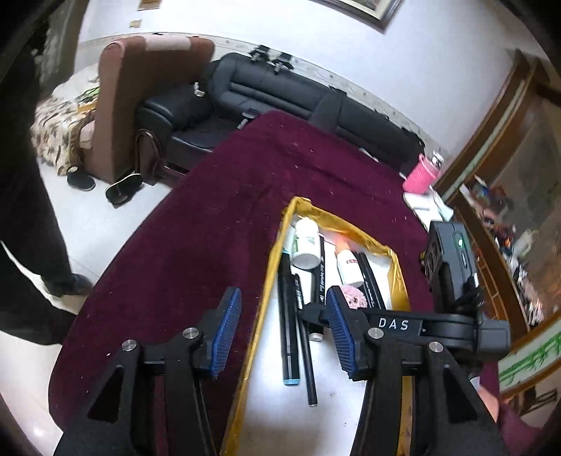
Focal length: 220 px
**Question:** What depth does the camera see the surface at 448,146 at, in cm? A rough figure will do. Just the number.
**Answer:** 140

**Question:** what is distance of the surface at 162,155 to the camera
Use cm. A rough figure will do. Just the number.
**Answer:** 102

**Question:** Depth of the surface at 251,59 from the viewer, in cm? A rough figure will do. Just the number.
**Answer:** 110

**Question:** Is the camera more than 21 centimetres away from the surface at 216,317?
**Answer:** no

